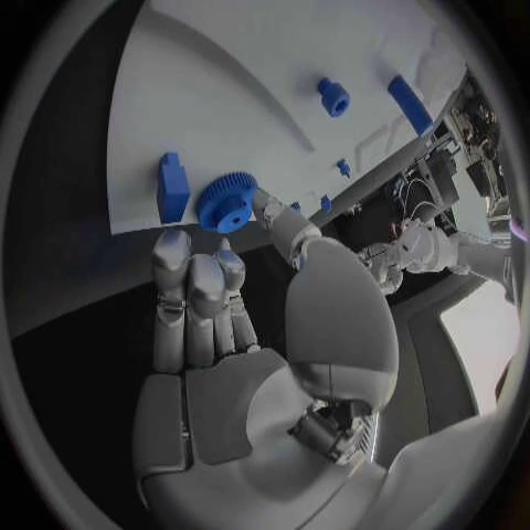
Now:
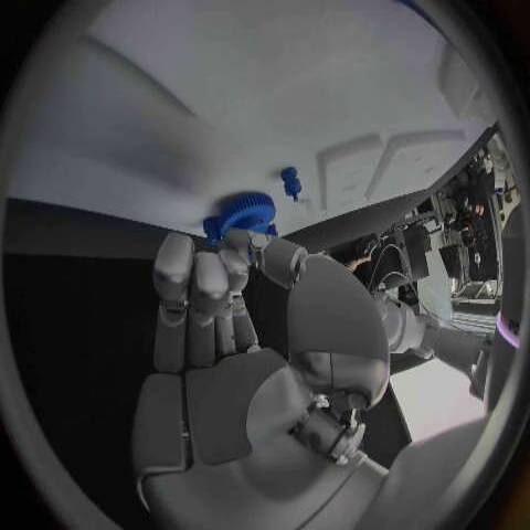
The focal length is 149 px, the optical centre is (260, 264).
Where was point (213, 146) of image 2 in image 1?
[310, 163]
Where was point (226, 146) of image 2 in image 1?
[316, 161]
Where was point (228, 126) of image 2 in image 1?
[319, 153]
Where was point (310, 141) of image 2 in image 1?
[352, 145]
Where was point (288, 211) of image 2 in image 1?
[336, 183]
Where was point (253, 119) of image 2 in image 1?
[330, 147]
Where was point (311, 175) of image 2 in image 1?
[351, 158]
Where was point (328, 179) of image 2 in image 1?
[362, 158]
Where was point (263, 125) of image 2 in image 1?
[333, 147]
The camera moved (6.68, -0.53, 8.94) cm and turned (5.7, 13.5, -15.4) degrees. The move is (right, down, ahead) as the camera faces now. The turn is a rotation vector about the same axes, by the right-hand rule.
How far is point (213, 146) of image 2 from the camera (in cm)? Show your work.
In image 1: (310, 163)
Lens distortion: too large to triangulate
Depth by eye ≈ 7.5 cm
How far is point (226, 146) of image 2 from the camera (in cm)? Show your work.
In image 1: (316, 161)
Lens distortion: too large to triangulate
Depth by eye ≈ 7.8 cm
